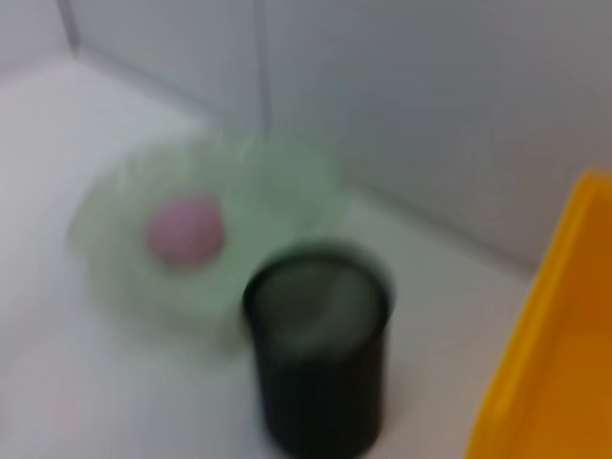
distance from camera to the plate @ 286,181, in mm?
About 517 mm

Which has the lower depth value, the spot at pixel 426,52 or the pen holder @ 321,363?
The pen holder @ 321,363

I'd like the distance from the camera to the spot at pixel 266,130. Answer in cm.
About 61.6 cm

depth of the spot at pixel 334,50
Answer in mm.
About 490 mm

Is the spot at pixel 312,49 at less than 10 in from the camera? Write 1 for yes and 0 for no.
0

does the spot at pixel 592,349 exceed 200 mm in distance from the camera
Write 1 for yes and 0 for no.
1

